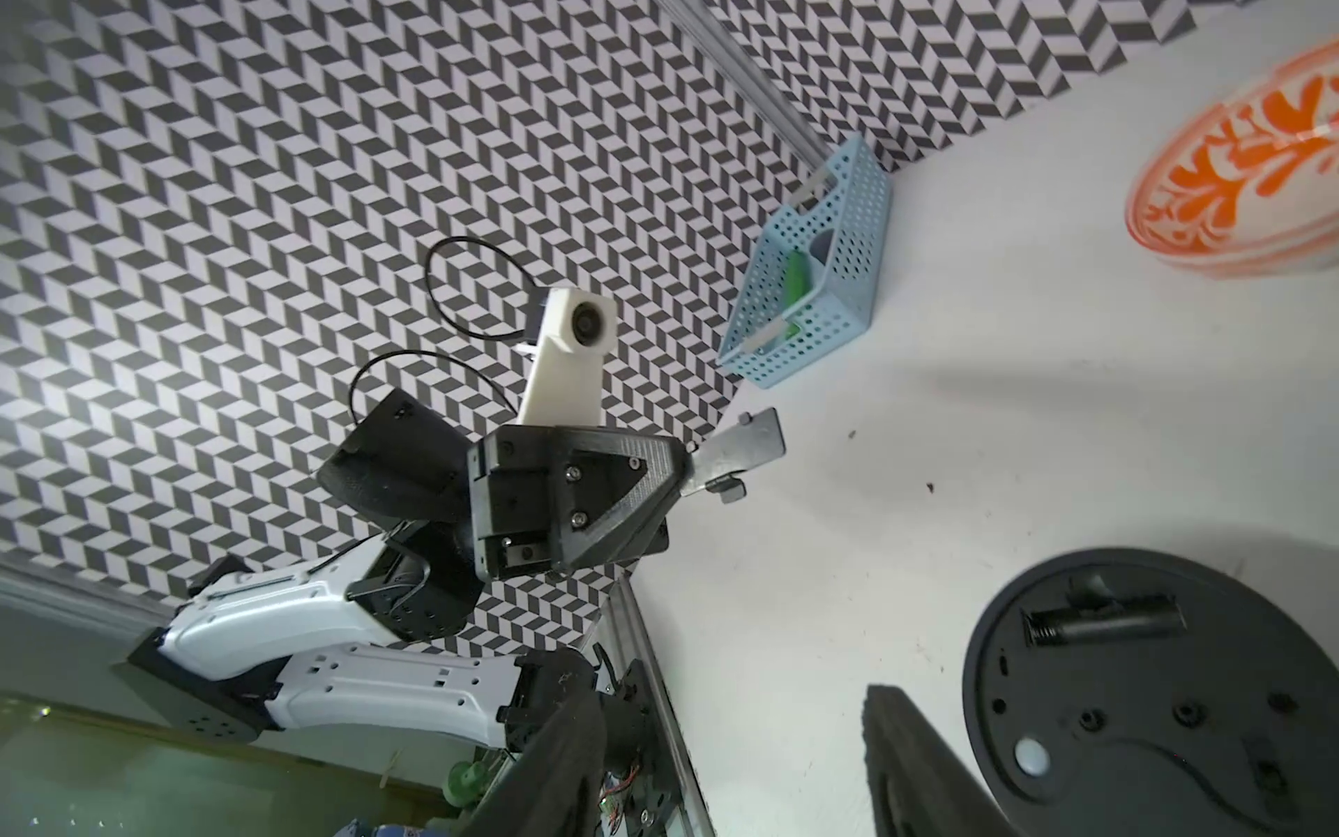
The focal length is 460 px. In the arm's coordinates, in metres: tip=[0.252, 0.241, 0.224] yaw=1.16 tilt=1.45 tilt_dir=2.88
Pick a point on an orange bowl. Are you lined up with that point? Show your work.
Orange bowl: pixel (1246, 158)
Where the gripper would land if it went straight down: below the picture
Offset right in the picture ~ 0.217 m
Offset up in the picture ~ 0.225 m
Picture right, in the arm's axes = (cos(yaw), sin(yaw)) = (cos(1.16), sin(1.16)) = (0.399, 0.917)
Picture up, in the arm's axes = (-sin(yaw), cos(yaw)) = (-0.917, 0.399)
Move = offset right * picture right + offset up * picture up = 0.217 * (0.399, 0.917) + 0.225 * (-0.917, 0.399) = (-0.120, 0.289) m
Goal = tip + move = (0.252, 0.241) + (-0.120, 0.289) = (0.132, 0.530) m
Length of the move = sqrt((-0.120)**2 + 0.289**2) = 0.313 m
Lined up (within 0.02 m)? 0.313 >= 0.02, so no
